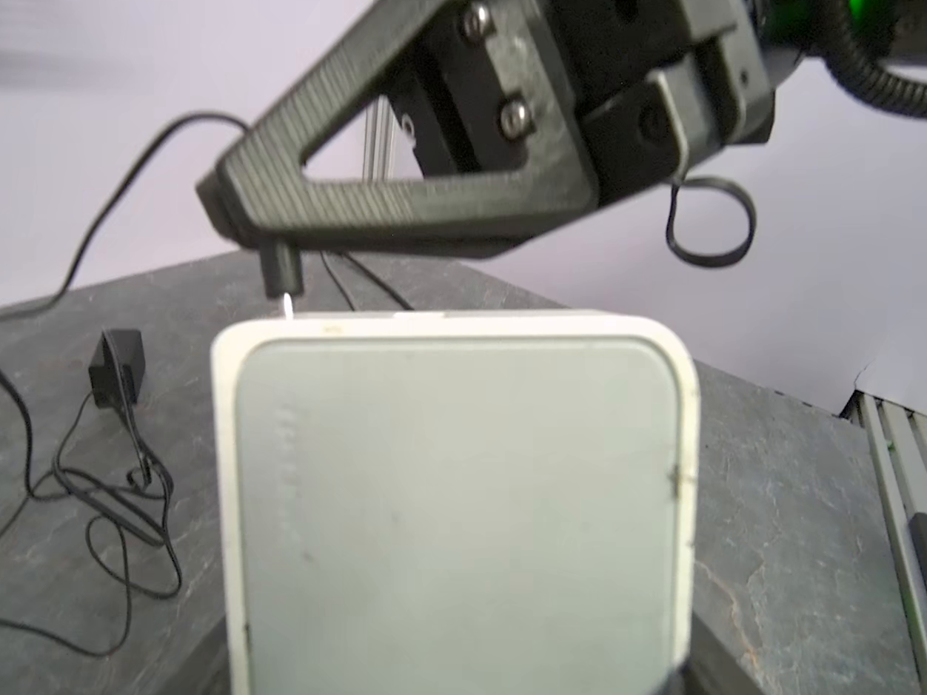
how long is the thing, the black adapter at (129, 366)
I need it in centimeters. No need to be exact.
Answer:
It comes to about 6 centimeters.
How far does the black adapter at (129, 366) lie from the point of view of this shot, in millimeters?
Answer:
I'd say 369 millimeters.
